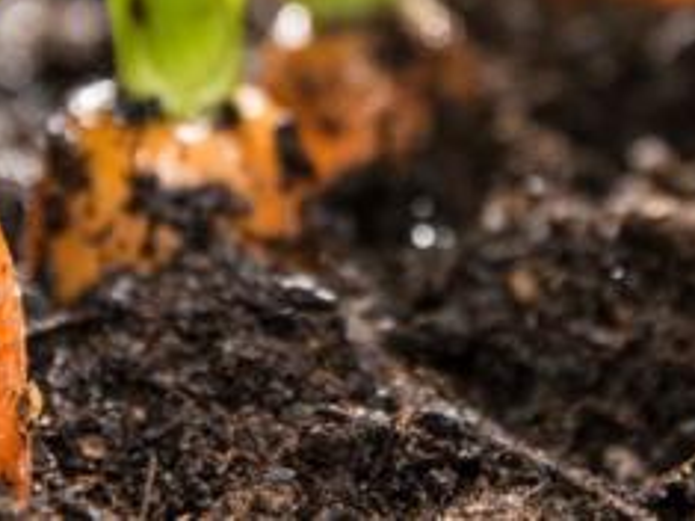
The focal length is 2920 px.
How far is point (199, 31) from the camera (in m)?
0.33
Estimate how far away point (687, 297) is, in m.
0.33
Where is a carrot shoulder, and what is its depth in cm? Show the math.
Location: (158, 167)
Edge pixels: (28, 217), (300, 146)
Apparent span = √((300 - 28)² + (217 - 146)²) = 281 px
Physical span ≈ 3.2 cm
Distance = focal length · physical span / apparent span = 2920 · 3.2 / 281 = 33.3 cm
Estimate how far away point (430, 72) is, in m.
0.39
